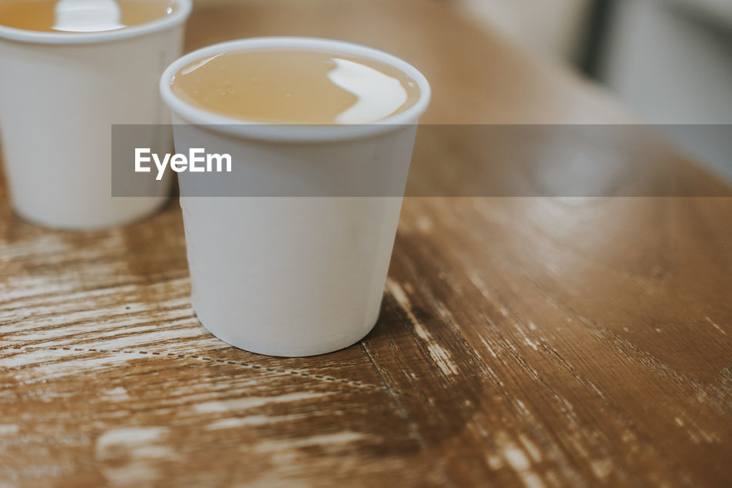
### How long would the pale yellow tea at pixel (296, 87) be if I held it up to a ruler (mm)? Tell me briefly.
67 mm.

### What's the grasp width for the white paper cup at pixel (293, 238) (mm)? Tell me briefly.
Approximately 57 mm.

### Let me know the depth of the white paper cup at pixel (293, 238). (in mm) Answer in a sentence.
Its depth is about 246 mm.

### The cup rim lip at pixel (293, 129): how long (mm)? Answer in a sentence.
I'd put the cup rim lip at pixel (293, 129) at 66 mm.

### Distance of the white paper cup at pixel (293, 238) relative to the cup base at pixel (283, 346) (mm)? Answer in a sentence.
The distance is about 35 mm.

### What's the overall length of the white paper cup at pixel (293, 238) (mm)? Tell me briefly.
About 82 mm, I think.

